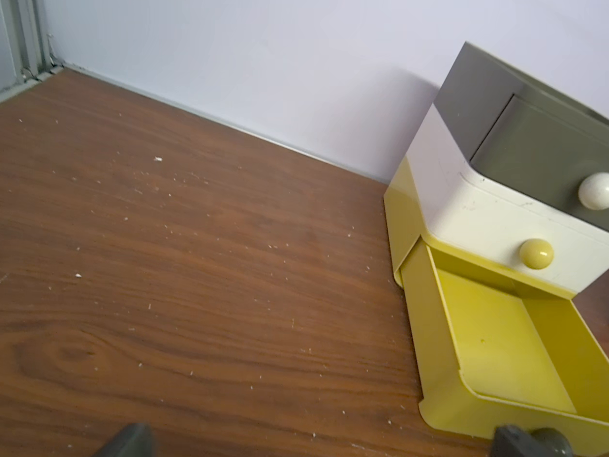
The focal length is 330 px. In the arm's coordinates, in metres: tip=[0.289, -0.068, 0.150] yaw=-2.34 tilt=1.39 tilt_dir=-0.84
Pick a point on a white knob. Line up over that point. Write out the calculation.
White knob: pixel (602, 188)
Going straight down, the gripper lands: below the picture
Error right in the picture ~ 0.220 m
Error up in the picture ~ 0.196 m
Picture right, in the arm's axes = (cos(yaw), sin(yaw)) = (cos(-2.34), sin(-2.34)) = (-0.696, -0.718)
Picture up, in the arm's axes = (-sin(yaw), cos(yaw)) = (0.718, -0.696)
Move = error right * picture right + error up * picture up = 0.220 * (-0.696, -0.718) + 0.196 * (0.718, -0.696) = (-0.012, -0.294) m
Goal = tip + move = (0.289, -0.068) + (-0.012, -0.294) = (0.277, -0.362) m
Distance to move = sqrt((-0.012)**2 + (-0.294)**2) = 0.294 m
Lined up before moving (within 0.02 m)? 0.294 >= 0.02, so no
